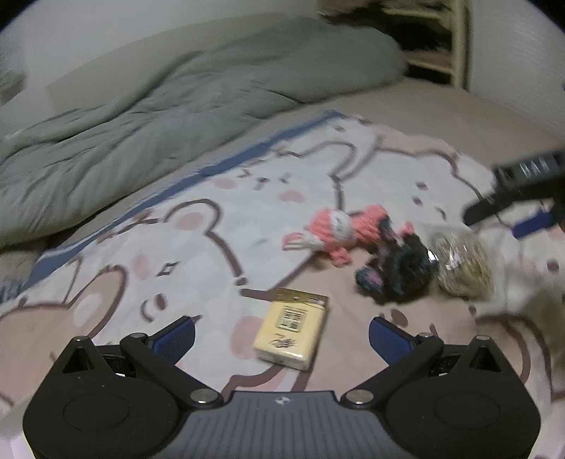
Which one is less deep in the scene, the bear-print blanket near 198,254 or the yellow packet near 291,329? the yellow packet
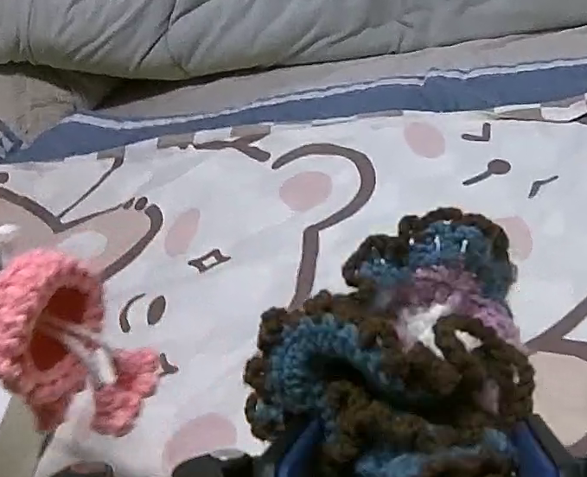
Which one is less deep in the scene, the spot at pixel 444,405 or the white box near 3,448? the spot at pixel 444,405
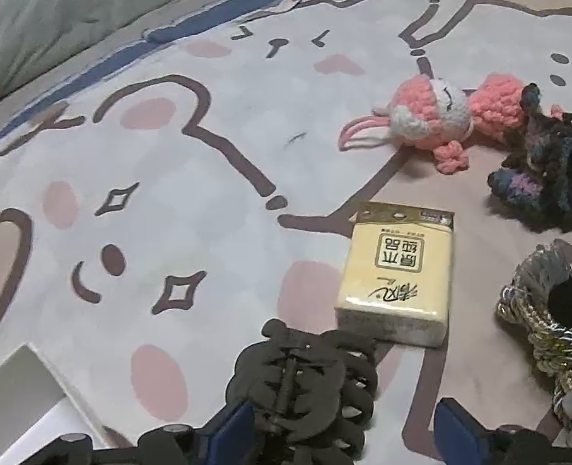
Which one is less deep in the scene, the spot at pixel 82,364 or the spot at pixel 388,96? the spot at pixel 82,364
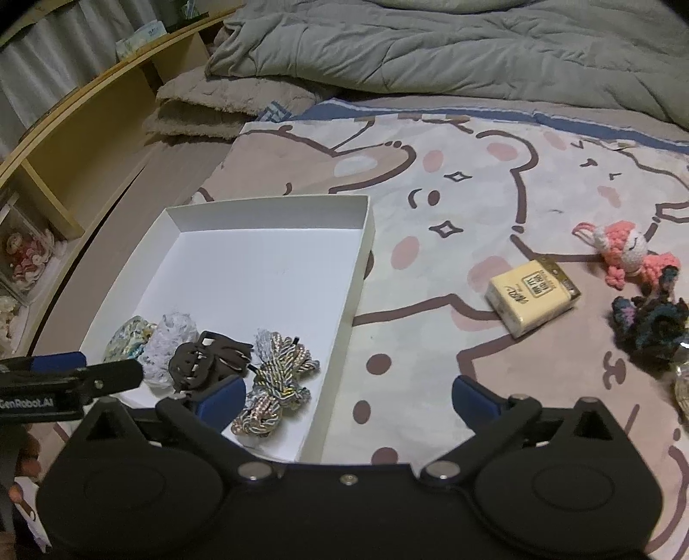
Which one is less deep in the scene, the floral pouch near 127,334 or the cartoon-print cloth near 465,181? the floral pouch
